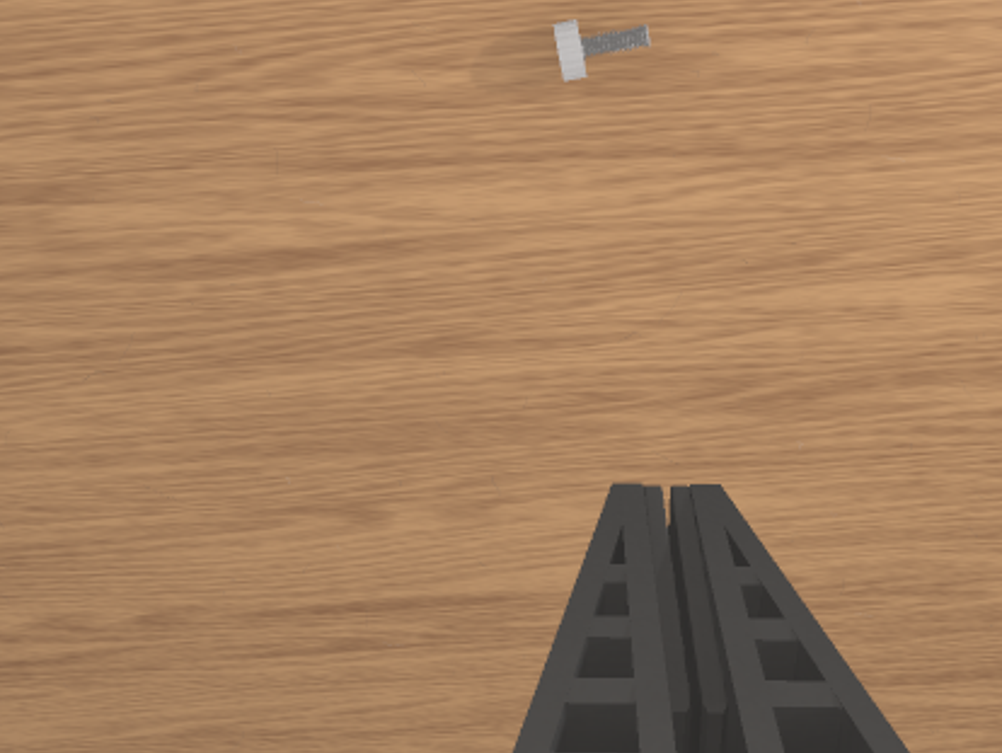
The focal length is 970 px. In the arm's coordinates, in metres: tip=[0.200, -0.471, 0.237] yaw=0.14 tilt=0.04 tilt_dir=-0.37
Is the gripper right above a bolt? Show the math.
Bolt: pixel (591, 47)
Spot straight below the gripper: (583, 83)
Gap right in the image ≈ 0.003 m
Gap up in the image ≈ 0.015 m
Image right, in the arm's axes = (cos(yaw), sin(yaw)) = (cos(0.14), sin(0.14)) = (0.990, 0.140)
Image up, in the arm's axes = (-sin(yaw), cos(yaw)) = (-0.140, 0.990)
Move = gap right * image right + gap up * image up = 0.003 * (0.990, 0.140) + 0.015 * (-0.140, 0.990) = (0.001, 0.015) m
Target = tip + move = (0.200, -0.471) + (0.001, 0.015) = (0.201, -0.456) m
Length of the move = sqrt(0.001^2 + 0.015^2) = 0.015 m
Lined up (within 0.02 m)? 0.015 < 0.02, so yes
